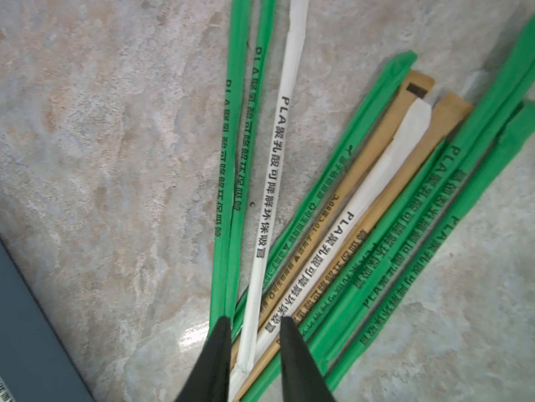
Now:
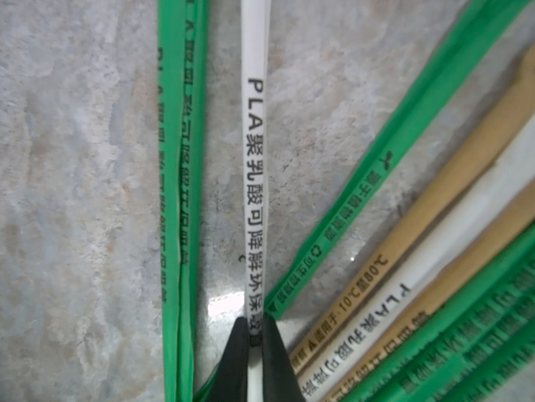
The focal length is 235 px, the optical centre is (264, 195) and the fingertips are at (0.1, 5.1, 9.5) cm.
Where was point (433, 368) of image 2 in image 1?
[372, 268]
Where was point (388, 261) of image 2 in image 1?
[339, 197]
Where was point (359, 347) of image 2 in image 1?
[326, 256]
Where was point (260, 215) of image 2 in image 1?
[276, 173]
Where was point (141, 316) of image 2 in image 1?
[182, 250]
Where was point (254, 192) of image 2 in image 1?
[275, 159]
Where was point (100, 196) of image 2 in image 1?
[163, 166]
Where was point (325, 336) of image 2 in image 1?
[304, 250]
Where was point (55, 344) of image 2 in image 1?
[118, 276]
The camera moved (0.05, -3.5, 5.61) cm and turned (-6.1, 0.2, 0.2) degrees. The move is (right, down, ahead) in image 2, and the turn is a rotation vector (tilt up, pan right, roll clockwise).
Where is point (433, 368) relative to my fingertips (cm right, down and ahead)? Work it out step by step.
Same point in image 1: (372, 268)
Lens distortion: small
Without the rotation = (372, 268) rotated by (6.1, -0.2, -0.2) degrees = (368, 241)
Parallax in y = 241 - 368 = -127 px
Pixels from centre = 241 - 195 = 46 px
Depth = (focal length * move down - pixels from centre * move ahead) / parallax = (235 * (-3.5) - 46 * 5.61) / (-127) = (-822.5 - 258.06) / (-127) = -1080.56 / (-127) = 8.5 cm
Right of the camera ~ 6.1 cm
Down from the camera ~ 5.8 cm
Offset = (right, down, depth) - fingertips = (6.1, 5.8, 8.5) - (0.1, 5.1, 9.5) = (6.0, 0.7, -1.0) cm
Between the fingers? no
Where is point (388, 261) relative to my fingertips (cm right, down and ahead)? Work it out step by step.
Same point in image 1: (339, 197)
Lens distortion: small
Without the rotation = (339, 197) rotated by (6.1, -0.2, -0.2) degrees = (338, 172)
Parallax in y = 172 - 261 = -89 px
Pixels from centre = 172 - 195 = -23 px
Depth = (focal length * move down - pixels from centre * move ahead) / parallax = (235 * (-3.5) - (-23) * 5.61) / (-89) = (-822.5 - (-129.03)) / (-89) = -693.47 / (-89) = 7.8 cm
Right of the camera = (x - centre x) * depth / focal length = (388 - 264) * 7.8 / 235 = 4.1 cm
Down from the camera = (y - centre y) * depth / focal length = (261 - 195) * 7.8 / 235 = 2.2 cm
Offset = (right, down, depth) - fingertips = (4.1, 2.2, 7.8) - (0.1, 5.1, 9.5) = (4.0, -2.9, -1.7) cm
Between the fingers? no
